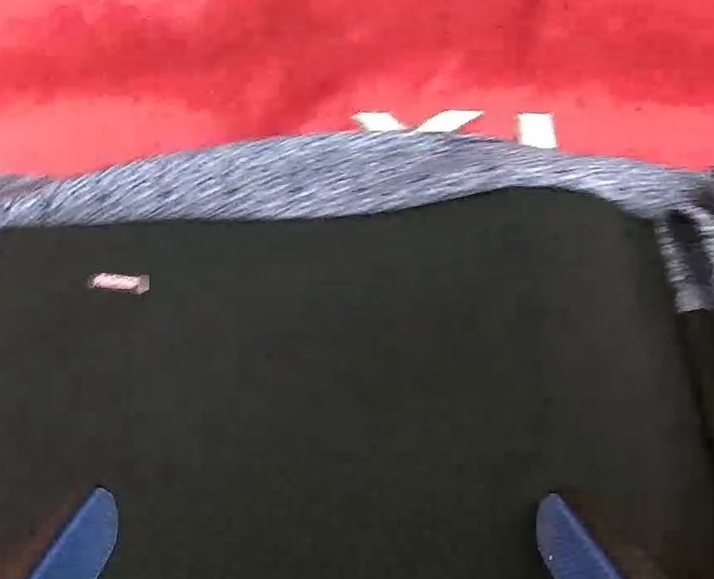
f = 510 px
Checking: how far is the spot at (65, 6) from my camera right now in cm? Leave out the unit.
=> 19.0
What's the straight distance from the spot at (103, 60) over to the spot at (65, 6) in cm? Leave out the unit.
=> 3.7
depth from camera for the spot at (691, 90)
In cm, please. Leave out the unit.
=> 22.0
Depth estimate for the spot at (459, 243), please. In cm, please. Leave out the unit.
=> 16.6
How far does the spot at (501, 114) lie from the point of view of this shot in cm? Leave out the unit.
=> 23.6
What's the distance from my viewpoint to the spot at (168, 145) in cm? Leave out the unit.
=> 24.4
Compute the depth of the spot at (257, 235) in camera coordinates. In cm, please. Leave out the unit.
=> 17.5
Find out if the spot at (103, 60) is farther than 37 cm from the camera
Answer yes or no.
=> no
